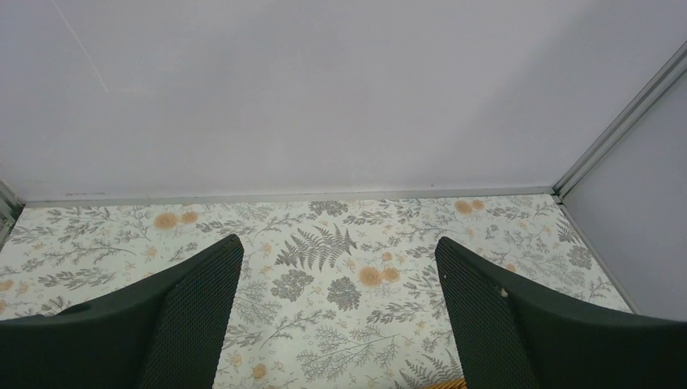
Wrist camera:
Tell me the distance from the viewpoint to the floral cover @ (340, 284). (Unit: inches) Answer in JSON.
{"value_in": 24.1}
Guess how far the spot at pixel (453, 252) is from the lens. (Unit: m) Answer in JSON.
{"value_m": 0.128}
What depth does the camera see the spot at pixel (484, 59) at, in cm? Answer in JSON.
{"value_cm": 56.6}
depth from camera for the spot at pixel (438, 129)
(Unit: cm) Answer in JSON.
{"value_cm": 66.7}
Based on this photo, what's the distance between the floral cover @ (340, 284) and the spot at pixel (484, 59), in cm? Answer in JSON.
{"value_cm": 44.8}
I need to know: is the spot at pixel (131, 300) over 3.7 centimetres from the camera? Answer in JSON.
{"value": true}
